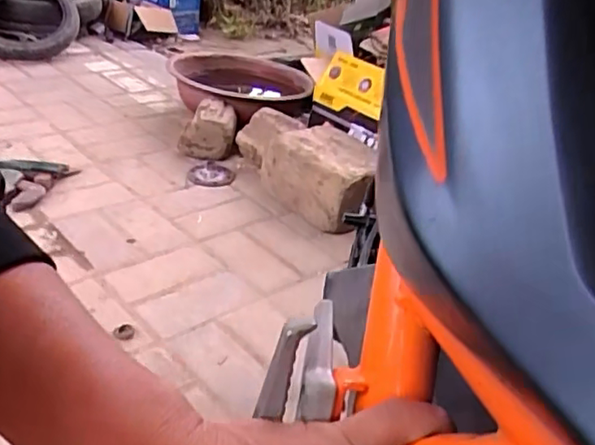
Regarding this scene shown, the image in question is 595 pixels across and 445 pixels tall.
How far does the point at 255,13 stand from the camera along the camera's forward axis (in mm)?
2547

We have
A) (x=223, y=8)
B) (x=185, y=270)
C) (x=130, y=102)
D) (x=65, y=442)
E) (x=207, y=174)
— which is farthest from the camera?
(x=223, y=8)

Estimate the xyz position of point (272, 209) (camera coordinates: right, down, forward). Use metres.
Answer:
(-0.052, -0.026, 1.287)

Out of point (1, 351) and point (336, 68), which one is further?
point (336, 68)

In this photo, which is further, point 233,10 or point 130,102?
point 233,10

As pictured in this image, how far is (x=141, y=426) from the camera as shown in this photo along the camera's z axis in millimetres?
240

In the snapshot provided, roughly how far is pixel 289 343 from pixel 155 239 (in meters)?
0.926

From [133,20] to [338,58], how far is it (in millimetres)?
1042

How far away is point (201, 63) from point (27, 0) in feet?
2.074

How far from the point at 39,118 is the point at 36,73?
0.344 meters

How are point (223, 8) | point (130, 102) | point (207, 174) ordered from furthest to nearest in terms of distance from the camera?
point (223, 8), point (130, 102), point (207, 174)

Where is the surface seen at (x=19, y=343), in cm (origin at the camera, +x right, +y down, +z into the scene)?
(-11.3, 4.9, 24.7)

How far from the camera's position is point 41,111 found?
1583 millimetres

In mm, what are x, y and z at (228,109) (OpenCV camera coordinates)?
(-166, -274, 1479)

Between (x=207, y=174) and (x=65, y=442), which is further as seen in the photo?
(x=207, y=174)

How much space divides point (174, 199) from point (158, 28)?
109.2cm

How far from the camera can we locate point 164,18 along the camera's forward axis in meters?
2.144

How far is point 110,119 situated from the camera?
1.566m

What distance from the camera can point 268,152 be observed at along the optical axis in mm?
1314

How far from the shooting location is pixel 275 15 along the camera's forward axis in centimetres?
262.5

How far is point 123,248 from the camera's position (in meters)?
1.122

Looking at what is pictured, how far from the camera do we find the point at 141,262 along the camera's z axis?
1089mm

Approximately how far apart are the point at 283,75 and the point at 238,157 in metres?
0.399
